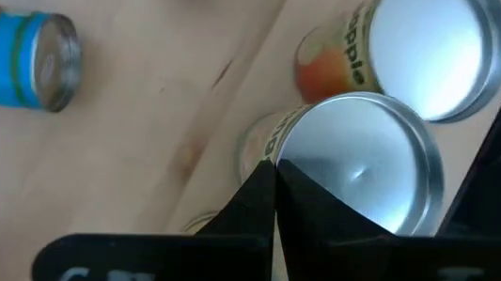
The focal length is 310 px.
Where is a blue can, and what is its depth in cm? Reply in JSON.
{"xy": [10, 50], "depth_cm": 17.3}
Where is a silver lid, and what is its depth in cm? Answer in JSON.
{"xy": [439, 39], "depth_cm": 13.1}
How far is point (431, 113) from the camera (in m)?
0.133
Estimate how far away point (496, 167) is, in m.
0.290
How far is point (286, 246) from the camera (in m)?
0.087
